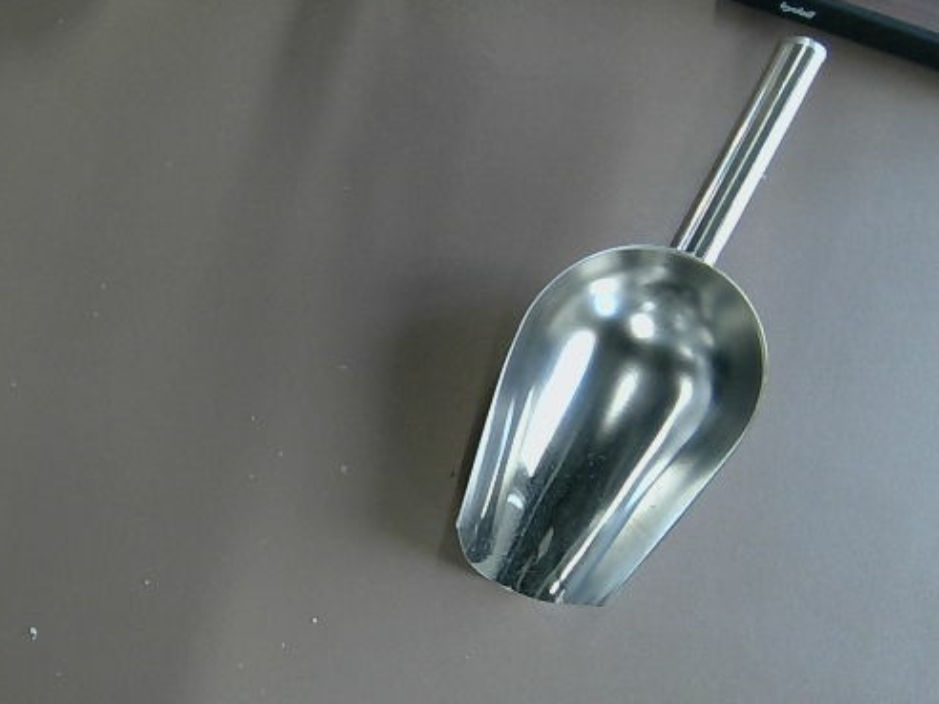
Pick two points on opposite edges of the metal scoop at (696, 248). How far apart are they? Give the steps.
Physical size ≈ 23.4 cm
Endpoints: (525, 591), (802, 38)
Apparent size = √((802 − 525)² + (591 − 38)²) = 618 px
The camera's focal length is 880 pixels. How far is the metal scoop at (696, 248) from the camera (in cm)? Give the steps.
Depth = focal length × physical size ÷ apparent size = 880 × 23.4 ÷ 618 = 33.3 cm
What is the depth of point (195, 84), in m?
0.374
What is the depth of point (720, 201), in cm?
33.2
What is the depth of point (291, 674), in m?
0.361
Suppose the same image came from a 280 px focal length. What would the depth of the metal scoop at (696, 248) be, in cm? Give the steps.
Depth = focal length × physical size ÷ apparent size = 280 × 23.4 ÷ 618 = 10.6 cm
